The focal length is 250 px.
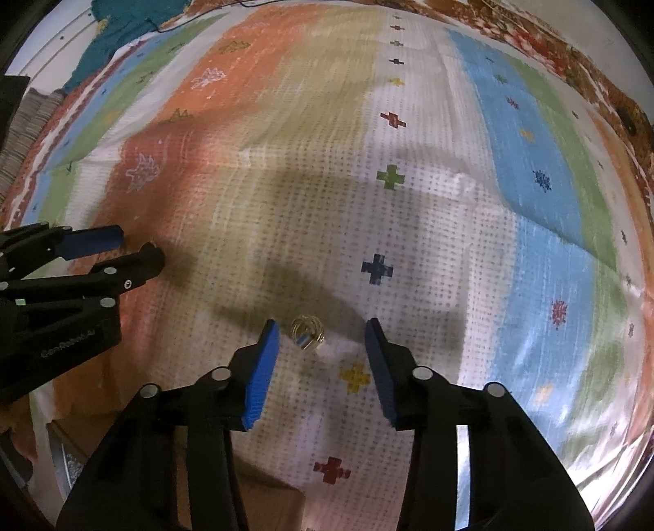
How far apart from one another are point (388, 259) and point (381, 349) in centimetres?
5.3

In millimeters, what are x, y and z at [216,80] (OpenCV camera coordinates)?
(-109, -187, 183)

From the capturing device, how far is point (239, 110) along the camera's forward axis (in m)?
0.17

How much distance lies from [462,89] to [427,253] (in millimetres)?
192

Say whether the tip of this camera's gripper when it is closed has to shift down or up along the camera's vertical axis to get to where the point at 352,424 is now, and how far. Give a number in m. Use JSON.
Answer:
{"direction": "down", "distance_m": 0.043}

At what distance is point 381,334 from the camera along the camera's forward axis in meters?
0.10

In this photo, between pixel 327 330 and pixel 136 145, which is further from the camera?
pixel 136 145

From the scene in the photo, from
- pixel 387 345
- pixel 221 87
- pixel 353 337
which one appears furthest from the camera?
pixel 221 87

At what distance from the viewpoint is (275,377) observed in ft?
0.39

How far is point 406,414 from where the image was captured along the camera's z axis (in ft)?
0.20

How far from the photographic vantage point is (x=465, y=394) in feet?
0.21

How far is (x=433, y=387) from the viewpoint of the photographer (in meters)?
0.07

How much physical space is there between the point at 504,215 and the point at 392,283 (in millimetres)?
86

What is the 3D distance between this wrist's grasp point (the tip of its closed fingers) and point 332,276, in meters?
0.03

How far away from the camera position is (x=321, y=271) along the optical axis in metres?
0.13

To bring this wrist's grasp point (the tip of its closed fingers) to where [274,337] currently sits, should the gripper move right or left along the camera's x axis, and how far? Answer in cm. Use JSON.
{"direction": "left", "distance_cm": 2.4}

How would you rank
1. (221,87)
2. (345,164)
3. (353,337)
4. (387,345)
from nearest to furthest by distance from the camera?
(387,345)
(353,337)
(345,164)
(221,87)

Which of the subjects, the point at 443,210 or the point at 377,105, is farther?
the point at 377,105

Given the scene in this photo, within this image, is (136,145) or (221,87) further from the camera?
(221,87)

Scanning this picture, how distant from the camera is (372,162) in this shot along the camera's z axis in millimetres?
142

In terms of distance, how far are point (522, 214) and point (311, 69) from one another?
0.22 m

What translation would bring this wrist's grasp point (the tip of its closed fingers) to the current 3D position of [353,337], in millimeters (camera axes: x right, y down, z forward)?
(13, -2, -8)

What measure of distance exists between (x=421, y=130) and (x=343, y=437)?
0.20m

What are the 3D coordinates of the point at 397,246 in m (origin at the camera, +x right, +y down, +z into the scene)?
(0.038, -0.011, 0.130)

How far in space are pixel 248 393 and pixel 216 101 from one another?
22.5 centimetres

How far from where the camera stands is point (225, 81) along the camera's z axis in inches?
7.12

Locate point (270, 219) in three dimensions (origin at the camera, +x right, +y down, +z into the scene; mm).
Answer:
(-31, -27, 139)
